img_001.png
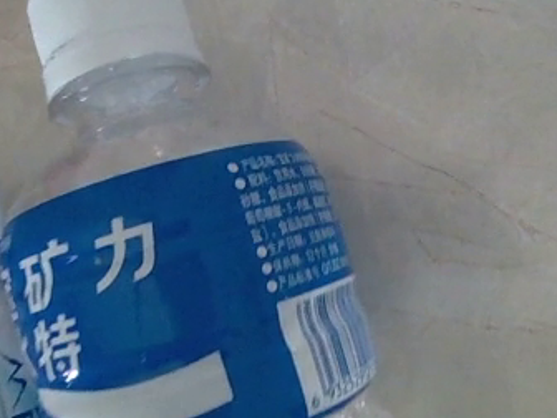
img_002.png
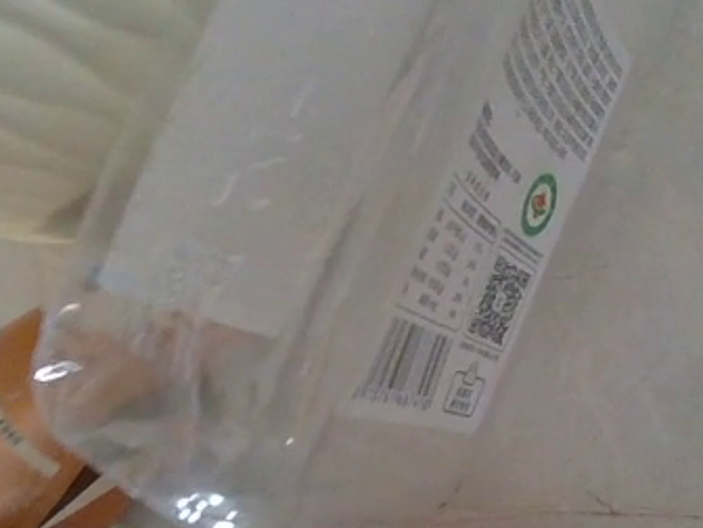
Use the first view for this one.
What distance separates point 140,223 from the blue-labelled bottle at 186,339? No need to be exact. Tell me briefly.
2 cm

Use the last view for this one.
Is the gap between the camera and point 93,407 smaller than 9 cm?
no

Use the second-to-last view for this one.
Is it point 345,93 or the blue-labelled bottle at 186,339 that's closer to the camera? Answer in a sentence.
That's the blue-labelled bottle at 186,339.

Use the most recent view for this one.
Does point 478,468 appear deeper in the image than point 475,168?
yes

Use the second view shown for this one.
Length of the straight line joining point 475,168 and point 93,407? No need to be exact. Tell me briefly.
Best guess: 7 cm.

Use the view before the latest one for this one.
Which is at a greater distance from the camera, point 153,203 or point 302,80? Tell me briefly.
Point 302,80.

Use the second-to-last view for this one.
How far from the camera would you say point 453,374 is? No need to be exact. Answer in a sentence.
I'd estimate 15 cm.

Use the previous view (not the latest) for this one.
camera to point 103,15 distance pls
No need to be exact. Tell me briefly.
Roughly 12 cm.

